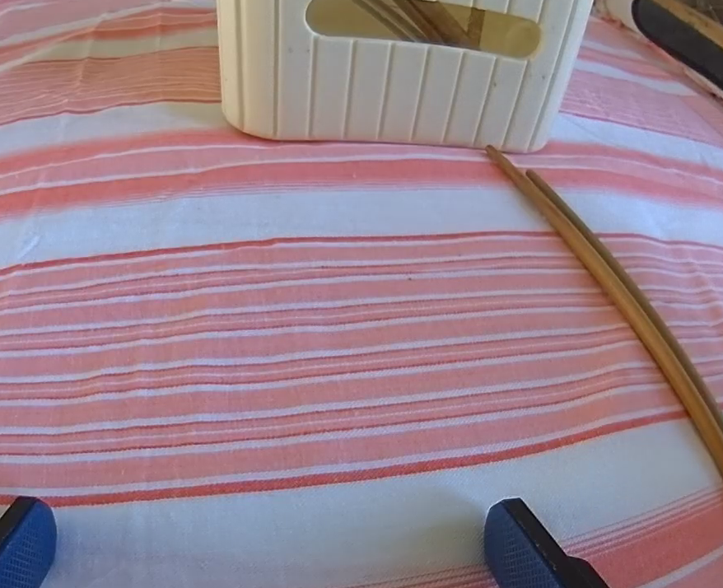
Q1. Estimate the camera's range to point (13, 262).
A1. around 5.5 inches

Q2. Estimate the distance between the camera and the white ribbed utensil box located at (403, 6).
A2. around 6.7 inches

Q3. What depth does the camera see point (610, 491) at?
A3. around 4.7 inches

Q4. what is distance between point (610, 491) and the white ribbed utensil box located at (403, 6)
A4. around 6.8 inches

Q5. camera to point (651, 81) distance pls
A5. around 14.9 inches

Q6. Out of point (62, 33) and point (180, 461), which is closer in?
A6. point (180, 461)

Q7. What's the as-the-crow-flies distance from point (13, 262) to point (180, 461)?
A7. around 3.8 inches

